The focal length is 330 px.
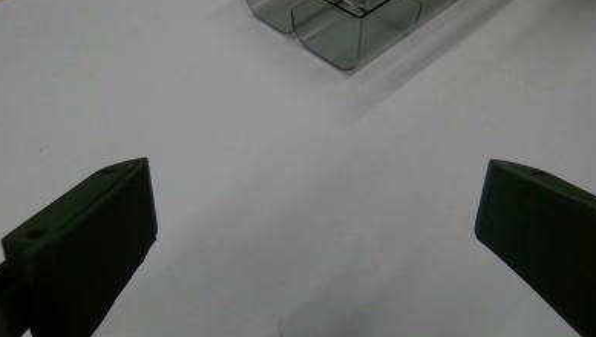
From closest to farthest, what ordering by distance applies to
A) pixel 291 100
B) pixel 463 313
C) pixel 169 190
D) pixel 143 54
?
pixel 463 313
pixel 169 190
pixel 291 100
pixel 143 54

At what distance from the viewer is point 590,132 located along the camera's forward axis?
7.25 inches

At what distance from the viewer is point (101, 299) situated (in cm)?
7.0

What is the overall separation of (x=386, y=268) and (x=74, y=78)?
0.837 ft

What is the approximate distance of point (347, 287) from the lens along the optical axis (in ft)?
0.490

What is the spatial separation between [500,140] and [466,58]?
69mm

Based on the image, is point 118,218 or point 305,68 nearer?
point 118,218

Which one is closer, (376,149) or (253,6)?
(376,149)

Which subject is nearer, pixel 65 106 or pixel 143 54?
pixel 65 106

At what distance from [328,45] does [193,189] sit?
12.7 cm

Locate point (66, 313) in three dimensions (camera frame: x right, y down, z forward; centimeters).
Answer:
(-4.3, 2.7, 6.1)

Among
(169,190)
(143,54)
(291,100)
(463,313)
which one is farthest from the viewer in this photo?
(143,54)

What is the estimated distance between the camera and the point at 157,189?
0.186 meters

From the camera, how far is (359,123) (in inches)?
7.88

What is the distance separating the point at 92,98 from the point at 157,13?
0.343 ft

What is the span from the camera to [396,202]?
0.558ft

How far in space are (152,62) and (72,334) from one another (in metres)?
0.227

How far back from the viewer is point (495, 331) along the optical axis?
135mm

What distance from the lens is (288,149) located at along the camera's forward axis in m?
0.194

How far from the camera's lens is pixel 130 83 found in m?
0.237

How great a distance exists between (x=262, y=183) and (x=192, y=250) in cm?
5.0

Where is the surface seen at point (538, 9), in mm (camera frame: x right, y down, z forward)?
(177, -117, 246)

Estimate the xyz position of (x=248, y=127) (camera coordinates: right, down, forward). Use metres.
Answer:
(-0.030, -0.025, 0.205)
